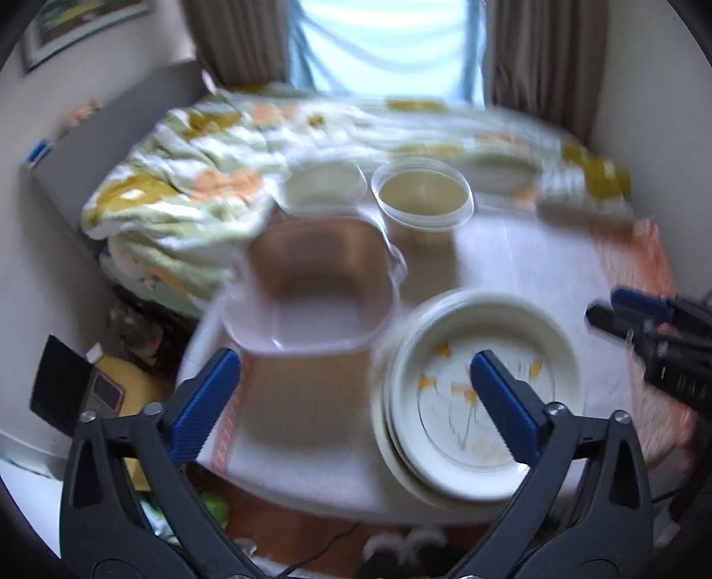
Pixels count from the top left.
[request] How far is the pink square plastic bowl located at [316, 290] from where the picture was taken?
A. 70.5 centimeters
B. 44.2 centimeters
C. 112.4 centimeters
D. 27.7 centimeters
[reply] D.
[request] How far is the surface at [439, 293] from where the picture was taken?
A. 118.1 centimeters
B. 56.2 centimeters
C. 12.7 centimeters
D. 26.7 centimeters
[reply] D.
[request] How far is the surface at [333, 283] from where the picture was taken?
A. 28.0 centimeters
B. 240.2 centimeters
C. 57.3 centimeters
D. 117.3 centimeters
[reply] A.
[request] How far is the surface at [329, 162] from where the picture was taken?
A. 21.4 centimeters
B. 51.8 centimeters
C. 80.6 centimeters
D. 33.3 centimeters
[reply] D.
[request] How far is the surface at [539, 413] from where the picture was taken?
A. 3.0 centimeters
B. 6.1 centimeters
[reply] B.
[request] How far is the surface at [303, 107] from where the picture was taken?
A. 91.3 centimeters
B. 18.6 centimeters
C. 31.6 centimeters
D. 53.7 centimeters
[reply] A.
